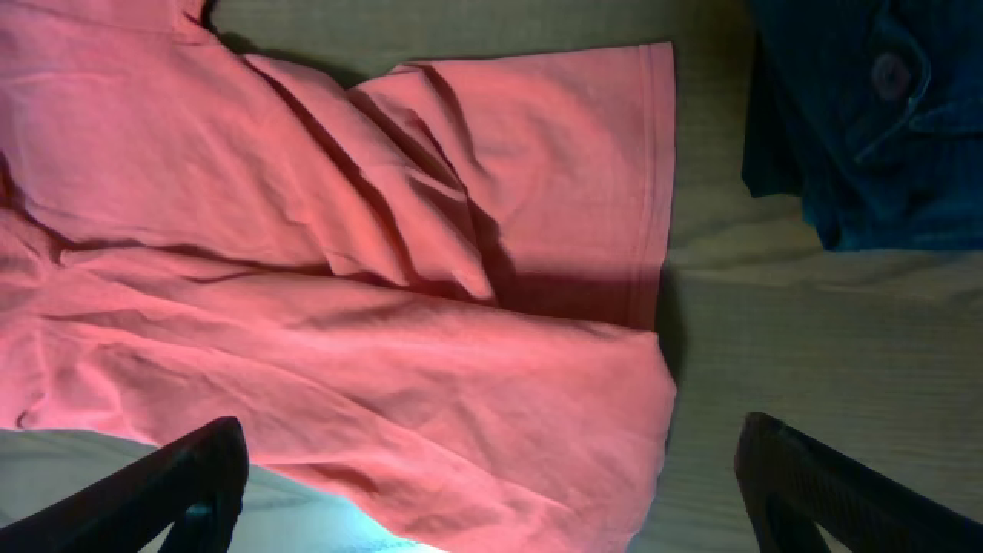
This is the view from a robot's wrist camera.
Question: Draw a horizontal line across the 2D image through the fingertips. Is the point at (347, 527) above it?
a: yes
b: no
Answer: b

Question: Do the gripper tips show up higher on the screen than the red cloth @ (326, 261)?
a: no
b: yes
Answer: a

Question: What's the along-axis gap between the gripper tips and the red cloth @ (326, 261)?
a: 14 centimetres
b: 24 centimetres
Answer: b

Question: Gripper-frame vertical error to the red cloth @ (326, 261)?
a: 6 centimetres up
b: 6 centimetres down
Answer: b

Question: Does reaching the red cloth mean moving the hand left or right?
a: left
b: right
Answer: a

